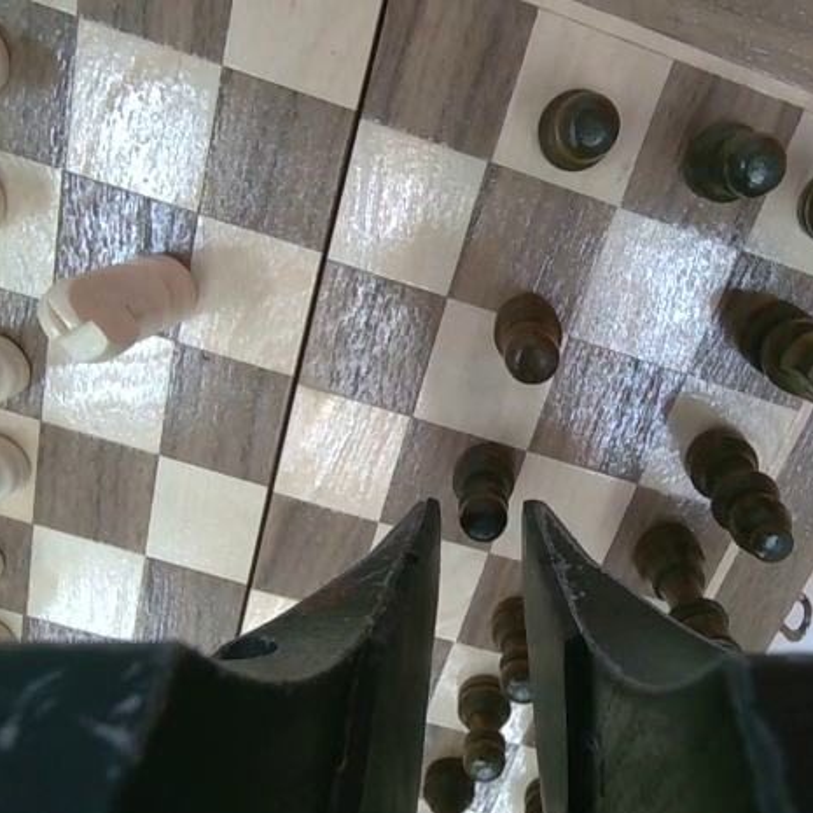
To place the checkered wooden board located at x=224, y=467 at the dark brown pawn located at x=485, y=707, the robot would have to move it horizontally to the right in the image.
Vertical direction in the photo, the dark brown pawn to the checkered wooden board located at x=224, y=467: up.
